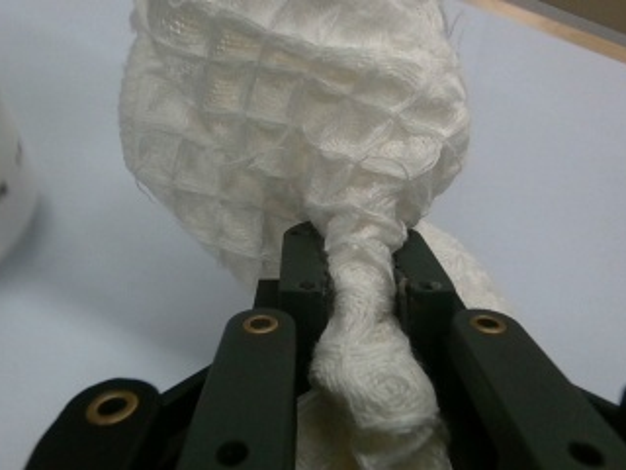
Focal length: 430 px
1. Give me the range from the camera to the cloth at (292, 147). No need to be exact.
9 cm.
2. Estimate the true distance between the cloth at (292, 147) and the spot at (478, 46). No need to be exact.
26 cm.
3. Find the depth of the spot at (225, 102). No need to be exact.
9 cm.
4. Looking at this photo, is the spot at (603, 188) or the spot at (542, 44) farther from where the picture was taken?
The spot at (542, 44).
